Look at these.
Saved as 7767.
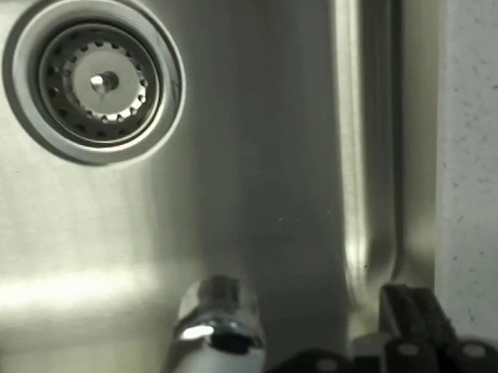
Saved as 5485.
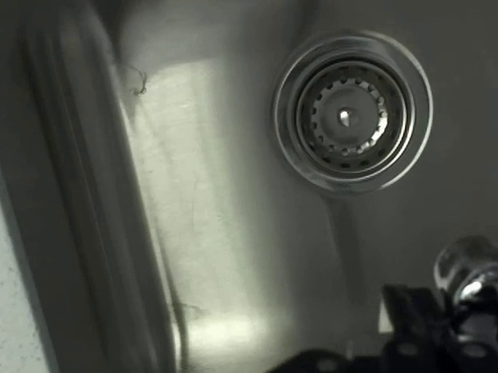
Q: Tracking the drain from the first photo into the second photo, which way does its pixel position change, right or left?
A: right
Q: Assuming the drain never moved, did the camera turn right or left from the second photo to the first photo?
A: right
